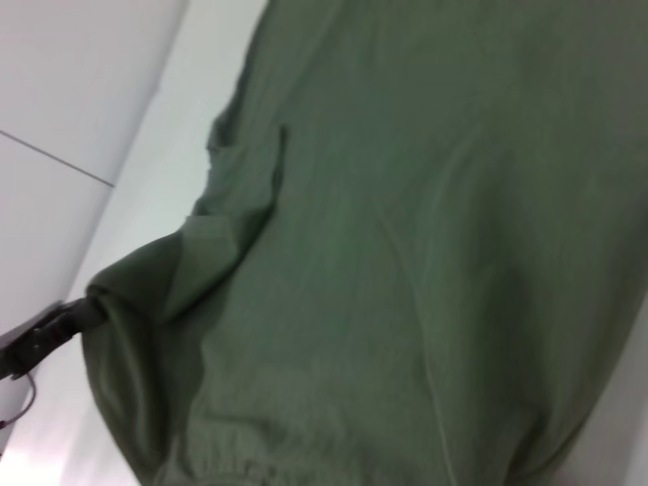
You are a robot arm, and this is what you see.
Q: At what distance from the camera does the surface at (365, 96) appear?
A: 43.9 cm.
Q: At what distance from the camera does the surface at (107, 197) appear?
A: 94.0 cm.
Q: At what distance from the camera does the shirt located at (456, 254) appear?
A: 30.7 cm.
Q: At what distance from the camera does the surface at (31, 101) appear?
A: 87.3 cm.
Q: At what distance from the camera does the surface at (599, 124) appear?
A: 27.3 cm.
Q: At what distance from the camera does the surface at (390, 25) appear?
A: 45.0 cm.
